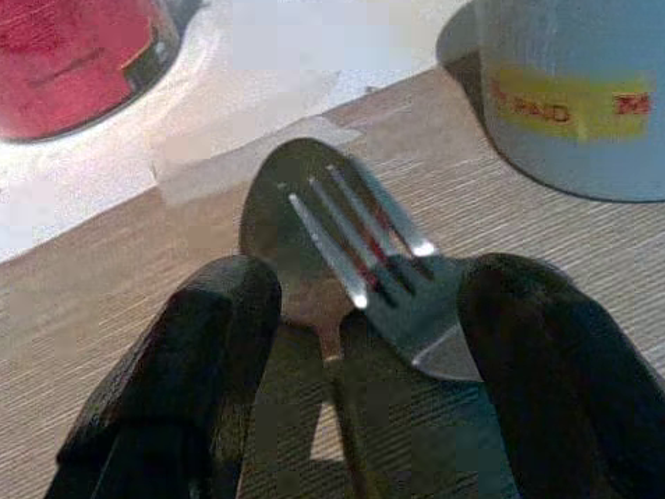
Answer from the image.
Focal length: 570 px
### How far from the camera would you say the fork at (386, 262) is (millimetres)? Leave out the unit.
150

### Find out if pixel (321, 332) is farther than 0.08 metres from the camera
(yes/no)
Yes.

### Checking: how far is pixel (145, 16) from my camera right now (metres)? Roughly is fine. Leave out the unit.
0.24

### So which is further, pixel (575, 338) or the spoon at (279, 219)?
spoon at (279, 219)

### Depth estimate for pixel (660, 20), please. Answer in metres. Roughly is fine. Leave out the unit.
0.10

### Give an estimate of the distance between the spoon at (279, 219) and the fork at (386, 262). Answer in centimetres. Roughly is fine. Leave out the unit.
4

